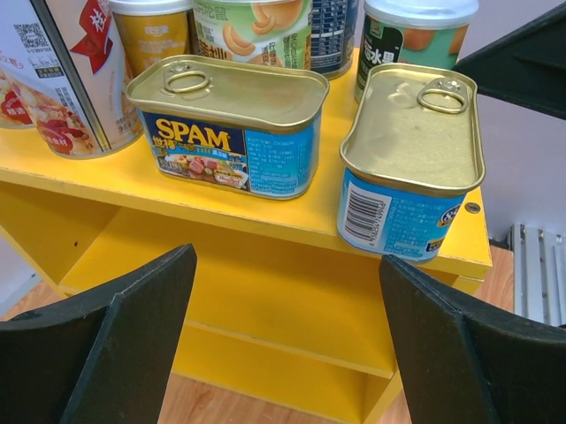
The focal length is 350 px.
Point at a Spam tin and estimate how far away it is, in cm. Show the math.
Location: (411, 155)
Edge pixels: (340, 152), (484, 173)
Apparent span = √((484 - 340)² + (173 - 152)²) = 146 px
Actual span ≈ 5.4 cm
Depth = focal length · actual span / apparent span = 350 · 5.4 / 146 = 12.9 cm
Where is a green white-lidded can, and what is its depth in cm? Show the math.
Location: (405, 31)
Edge pixels: (361, 50), (459, 50)
Apparent span = 459 - 361 = 98 px
Actual span ≈ 6.1 cm
Depth = focal length · actual span / apparent span = 350 · 6.1 / 98 = 21.8 cm
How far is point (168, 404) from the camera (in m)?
0.43
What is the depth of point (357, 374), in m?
0.45
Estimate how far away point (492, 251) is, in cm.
59.7
